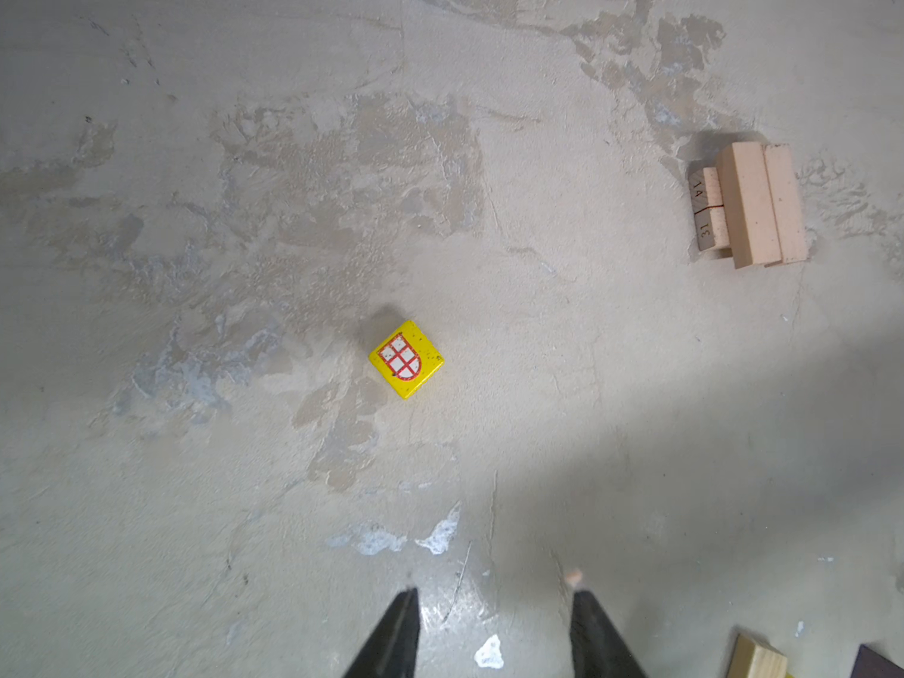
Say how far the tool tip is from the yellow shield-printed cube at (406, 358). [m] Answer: 0.131m.
